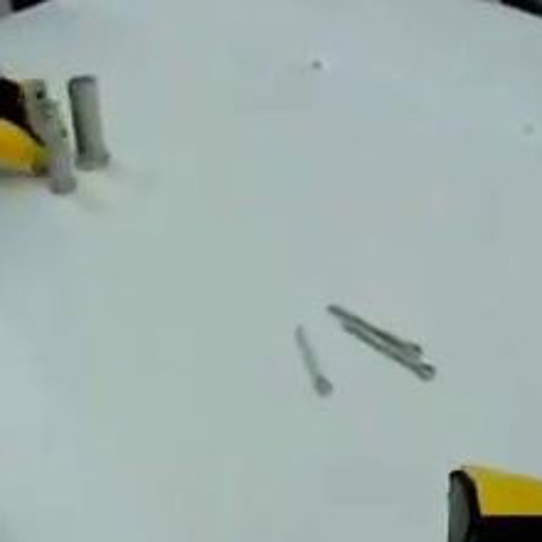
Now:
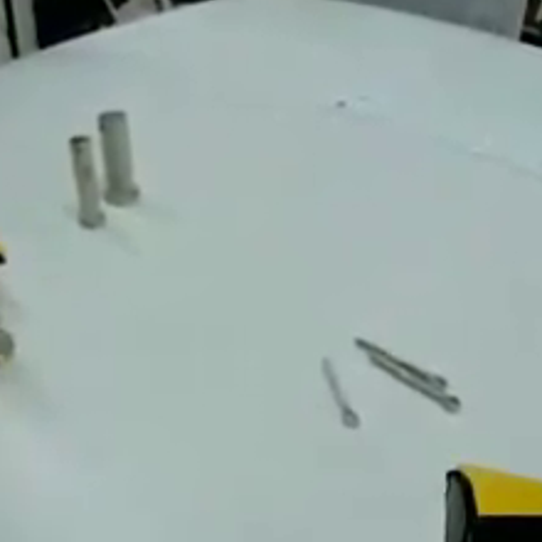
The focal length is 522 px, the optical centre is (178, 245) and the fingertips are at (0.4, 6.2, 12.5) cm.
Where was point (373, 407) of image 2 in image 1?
[346, 375]
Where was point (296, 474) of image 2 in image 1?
[270, 445]
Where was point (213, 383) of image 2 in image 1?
[185, 352]
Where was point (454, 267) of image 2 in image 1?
[430, 232]
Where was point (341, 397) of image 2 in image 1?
[314, 366]
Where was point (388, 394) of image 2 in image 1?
[361, 361]
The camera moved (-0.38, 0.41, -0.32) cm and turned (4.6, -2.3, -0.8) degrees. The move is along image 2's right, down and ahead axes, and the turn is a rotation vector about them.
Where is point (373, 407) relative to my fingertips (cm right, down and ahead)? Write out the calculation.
Match in image 1: (346, 375)
Lens distortion: too large to triangulate
Depth by eye ≈ 21.8 cm
Right of the camera ≈ 8.8 cm
Down from the camera ≈ 7.4 cm
Offset = (right, down, depth) − fingertips = (8.8, 7.4, 21.8) − (0.4, 6.2, 12.5) = (8.4, 1.2, 9.3) cm
Between the fingers? no
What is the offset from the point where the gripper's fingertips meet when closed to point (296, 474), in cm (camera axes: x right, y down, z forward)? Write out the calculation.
Match in image 1: (270, 445)
Lens distortion: too large to triangulate
Depth by eye ≈ 19.5 cm
Right of the camera ≈ 4.8 cm
Down from the camera ≈ 9.4 cm
Offset = (right, down, depth) − fingertips = (4.8, 9.4, 19.5) − (0.4, 6.2, 12.5) = (4.4, 3.2, 7.0) cm
Between the fingers? no
